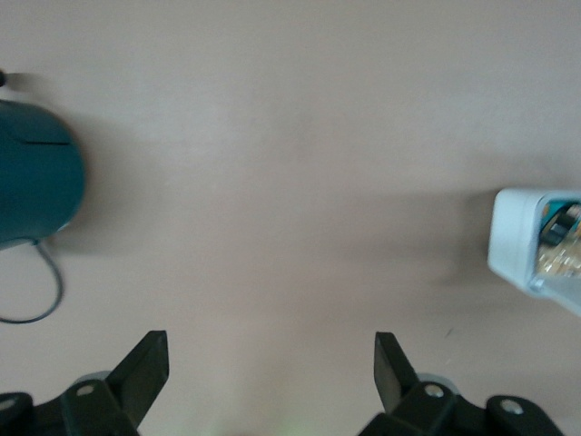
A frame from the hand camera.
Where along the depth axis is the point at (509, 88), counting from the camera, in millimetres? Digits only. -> 556
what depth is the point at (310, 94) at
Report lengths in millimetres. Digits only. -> 568
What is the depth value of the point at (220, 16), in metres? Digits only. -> 0.551
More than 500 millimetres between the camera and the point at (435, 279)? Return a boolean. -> true
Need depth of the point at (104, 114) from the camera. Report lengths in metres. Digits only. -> 0.586
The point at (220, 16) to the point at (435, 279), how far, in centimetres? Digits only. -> 56.4
